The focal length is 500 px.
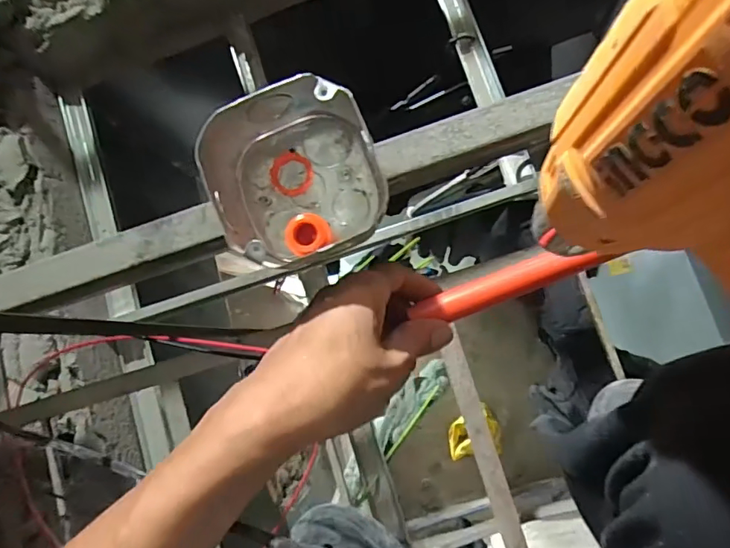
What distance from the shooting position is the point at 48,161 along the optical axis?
1.05 meters

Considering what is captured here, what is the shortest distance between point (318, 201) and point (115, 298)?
896 mm

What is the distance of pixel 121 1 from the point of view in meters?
1.05

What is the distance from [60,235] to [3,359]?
0.867 feet

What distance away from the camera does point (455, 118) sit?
301 mm

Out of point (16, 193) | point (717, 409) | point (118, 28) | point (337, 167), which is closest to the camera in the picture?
point (717, 409)

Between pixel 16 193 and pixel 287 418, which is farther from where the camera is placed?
pixel 16 193

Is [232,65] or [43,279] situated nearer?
[43,279]

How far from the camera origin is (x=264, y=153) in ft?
1.03

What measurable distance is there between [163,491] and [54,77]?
123.3 centimetres

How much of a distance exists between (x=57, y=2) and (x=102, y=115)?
257 mm

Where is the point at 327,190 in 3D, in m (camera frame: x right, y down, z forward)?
(-0.023, -0.051, 0.305)

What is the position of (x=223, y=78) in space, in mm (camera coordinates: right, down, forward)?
(-314, -435, 1107)

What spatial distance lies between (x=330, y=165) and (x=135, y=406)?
2.851 ft

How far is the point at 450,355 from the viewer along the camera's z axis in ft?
1.93

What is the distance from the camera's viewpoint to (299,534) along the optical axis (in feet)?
1.83

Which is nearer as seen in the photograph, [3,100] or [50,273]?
[50,273]

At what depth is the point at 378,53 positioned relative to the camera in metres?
1.11

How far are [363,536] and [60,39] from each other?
3.850 ft

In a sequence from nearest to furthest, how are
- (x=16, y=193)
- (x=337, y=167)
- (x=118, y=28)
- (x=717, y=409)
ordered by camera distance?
(x=717, y=409) → (x=337, y=167) → (x=16, y=193) → (x=118, y=28)

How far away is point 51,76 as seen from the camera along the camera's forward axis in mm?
1128

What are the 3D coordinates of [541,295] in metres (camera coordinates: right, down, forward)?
(0.332, 0.040, 0.935)

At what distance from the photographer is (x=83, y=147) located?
115.9 centimetres
